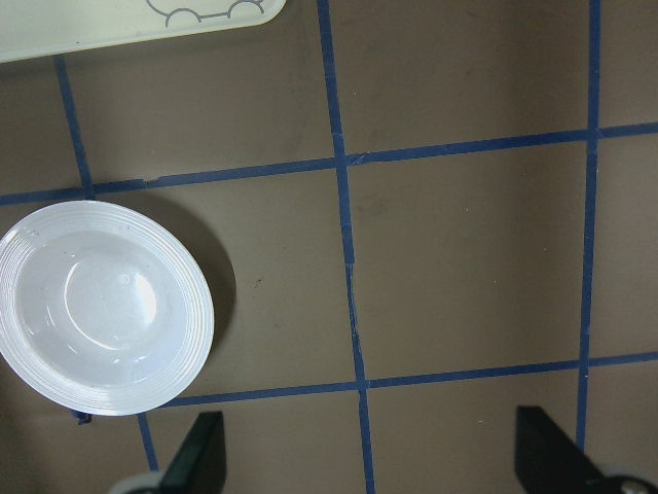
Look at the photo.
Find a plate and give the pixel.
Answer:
(102, 307)
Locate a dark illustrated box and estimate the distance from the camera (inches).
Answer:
This image doesn't seem to have a dark illustrated box in it.
